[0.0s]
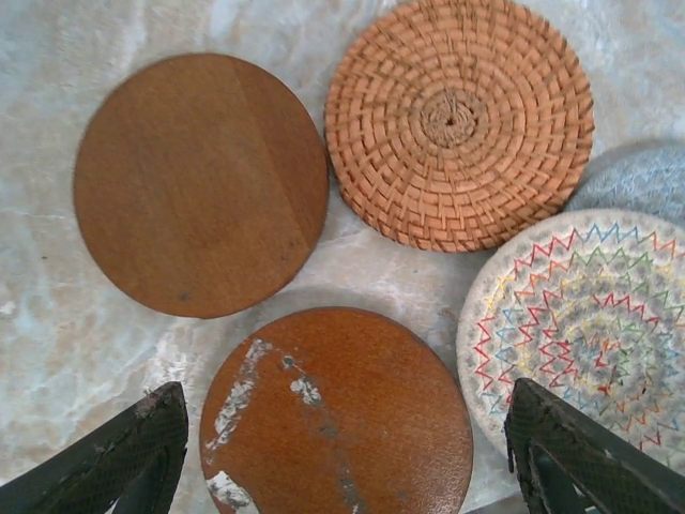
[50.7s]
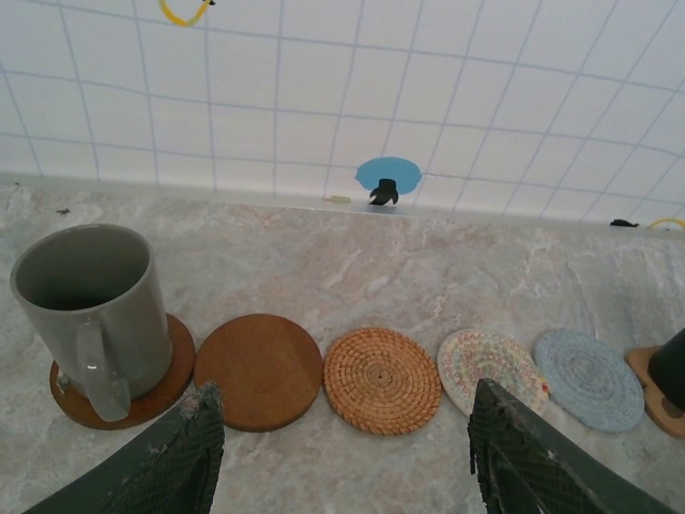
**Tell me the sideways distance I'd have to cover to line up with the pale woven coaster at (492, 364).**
Measured left/right from the fingertips, the pale woven coaster at (492, 364) sits 143 mm to the right.

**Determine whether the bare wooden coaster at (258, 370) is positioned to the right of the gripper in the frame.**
no

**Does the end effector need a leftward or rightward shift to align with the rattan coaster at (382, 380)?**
Relative to the gripper, the rattan coaster at (382, 380) is on the right.

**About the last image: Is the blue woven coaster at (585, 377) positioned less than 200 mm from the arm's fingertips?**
no

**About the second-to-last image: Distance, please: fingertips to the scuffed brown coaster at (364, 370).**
The separation between the fingertips and the scuffed brown coaster at (364, 370) measures 71 mm.

